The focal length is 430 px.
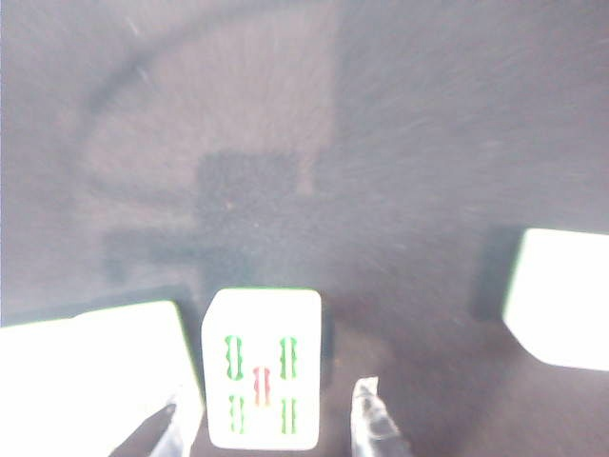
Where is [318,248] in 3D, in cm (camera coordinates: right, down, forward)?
(0.2, 0.6, 13.4)

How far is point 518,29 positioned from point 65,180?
132 millimetres

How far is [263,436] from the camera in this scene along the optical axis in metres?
0.133

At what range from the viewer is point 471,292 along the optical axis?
0.138m

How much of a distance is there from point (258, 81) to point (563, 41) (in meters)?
0.080

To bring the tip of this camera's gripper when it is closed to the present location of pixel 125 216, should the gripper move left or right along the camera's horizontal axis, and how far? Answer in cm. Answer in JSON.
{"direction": "left", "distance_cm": 4.8}

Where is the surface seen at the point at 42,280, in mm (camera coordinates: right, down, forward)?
(-87, 16, 140)

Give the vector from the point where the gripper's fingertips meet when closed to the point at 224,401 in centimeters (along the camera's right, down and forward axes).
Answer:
(-1.7, 1.3, 3.3)

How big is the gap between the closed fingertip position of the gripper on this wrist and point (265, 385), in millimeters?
33

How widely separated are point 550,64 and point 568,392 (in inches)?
4.29

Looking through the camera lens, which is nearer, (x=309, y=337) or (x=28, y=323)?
(x=309, y=337)

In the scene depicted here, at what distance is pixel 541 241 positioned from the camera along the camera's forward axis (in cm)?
12.5

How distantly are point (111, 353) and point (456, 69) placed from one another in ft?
0.411

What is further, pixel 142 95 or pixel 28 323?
pixel 28 323

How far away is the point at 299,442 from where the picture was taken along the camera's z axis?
133 mm

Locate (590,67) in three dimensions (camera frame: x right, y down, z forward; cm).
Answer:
(7.3, -4.3, 11.4)

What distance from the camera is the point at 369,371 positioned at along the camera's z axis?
15.0 centimetres

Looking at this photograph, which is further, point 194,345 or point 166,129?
point 194,345

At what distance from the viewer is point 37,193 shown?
13.0cm

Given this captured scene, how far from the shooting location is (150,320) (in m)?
0.130

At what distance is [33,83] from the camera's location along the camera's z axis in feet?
0.392

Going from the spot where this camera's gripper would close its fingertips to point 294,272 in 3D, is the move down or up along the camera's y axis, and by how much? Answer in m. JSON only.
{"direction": "up", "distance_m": 0.024}

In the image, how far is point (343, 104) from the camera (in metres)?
0.119

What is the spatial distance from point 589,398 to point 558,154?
0.088m

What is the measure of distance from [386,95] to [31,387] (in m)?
0.136
